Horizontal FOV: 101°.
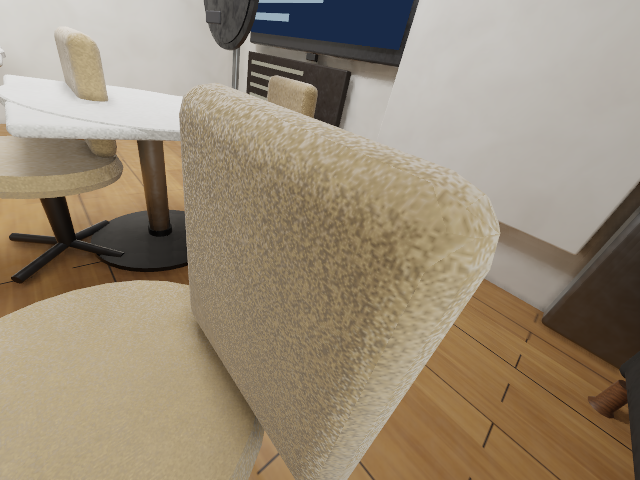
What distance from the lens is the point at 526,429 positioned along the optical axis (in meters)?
1.038

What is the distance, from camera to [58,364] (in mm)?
446

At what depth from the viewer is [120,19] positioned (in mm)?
2732

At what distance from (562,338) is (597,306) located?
270 mm

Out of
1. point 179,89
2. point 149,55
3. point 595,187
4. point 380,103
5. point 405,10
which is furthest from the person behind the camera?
point 179,89

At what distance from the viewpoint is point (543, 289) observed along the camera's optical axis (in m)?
1.719

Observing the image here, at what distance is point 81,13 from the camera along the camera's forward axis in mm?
2542

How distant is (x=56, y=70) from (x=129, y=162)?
4.350 feet

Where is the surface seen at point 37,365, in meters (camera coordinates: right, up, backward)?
(-0.468, -0.208, -0.438)

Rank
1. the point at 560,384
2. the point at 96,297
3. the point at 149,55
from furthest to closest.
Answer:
the point at 149,55 > the point at 560,384 > the point at 96,297

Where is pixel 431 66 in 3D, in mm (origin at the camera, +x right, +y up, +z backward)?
(748, 1165, -1774)

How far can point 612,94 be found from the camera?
49.29 inches

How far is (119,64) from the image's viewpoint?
289.3cm

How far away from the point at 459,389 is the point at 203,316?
1.143m

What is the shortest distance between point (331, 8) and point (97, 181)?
224.8 cm

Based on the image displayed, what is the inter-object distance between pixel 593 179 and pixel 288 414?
1853 mm

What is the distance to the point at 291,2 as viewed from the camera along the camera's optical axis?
2460 mm

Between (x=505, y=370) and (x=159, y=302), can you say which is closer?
(x=159, y=302)

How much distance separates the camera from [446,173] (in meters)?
0.171

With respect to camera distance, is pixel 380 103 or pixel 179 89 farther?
pixel 179 89

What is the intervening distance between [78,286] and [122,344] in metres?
0.966

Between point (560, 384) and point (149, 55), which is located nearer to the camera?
point (560, 384)

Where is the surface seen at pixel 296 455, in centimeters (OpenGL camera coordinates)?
(-3.0, -27.2, -33.4)
